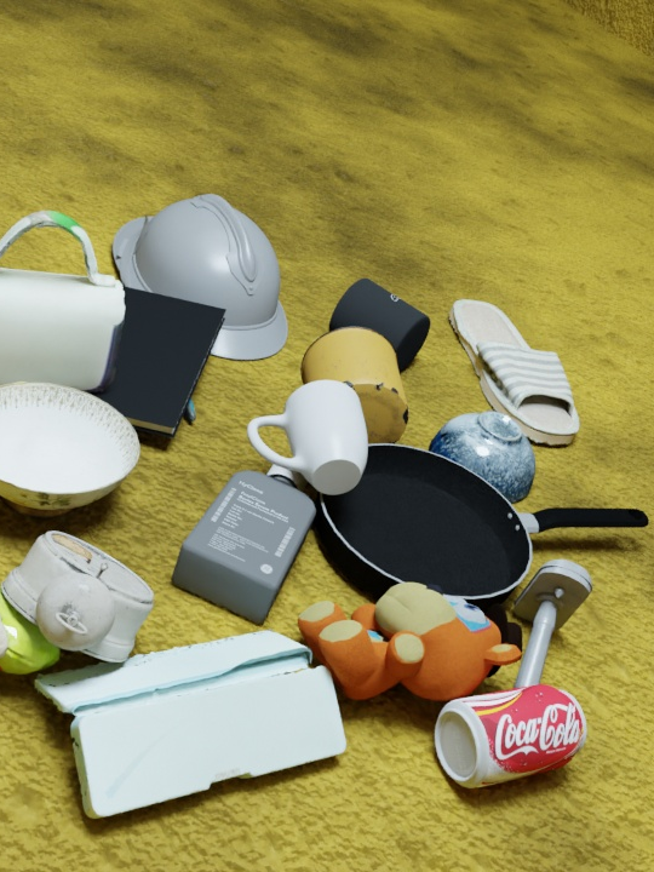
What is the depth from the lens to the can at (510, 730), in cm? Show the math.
Edges: (435, 750), (585, 719)
True size across the view ≈ 11.6 cm
Apparent size = √((585 − 435)² + (750 − 719)²) = 153 px
Focal length ≈ 1110 px
Depth = focal length × true size / apparent size = 1110 × 11.6 / 153 = 84.2 cm
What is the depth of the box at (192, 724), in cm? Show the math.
Edges: (72, 744), (331, 675)
True size across the view ≈ 18.8 cm
Apparent size = √((331 − 72)² + (744 − 675)²) = 268 px
Depth = focal length × true size / apparent size = 1110 × 18.8 / 268 = 77.9 cm
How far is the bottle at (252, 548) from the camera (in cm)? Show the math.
Edges: (282, 476), (218, 606)
True size across the view ≈ 12.4 cm
Apparent size = √((282 − 218)² + (606 − 476)²) = 145 px
Depth = focal length × true size / apparent size = 1110 × 12.4 / 145 = 94.9 cm
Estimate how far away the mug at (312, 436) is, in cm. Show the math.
Edges: (248, 437), (368, 437)
True size across the view ≈ 10.6 cm
Apparent size = 368 − 248 = 120 px
Depth = focal length × true size / apparent size = 1110 × 10.6 / 120 = 98.0 cm
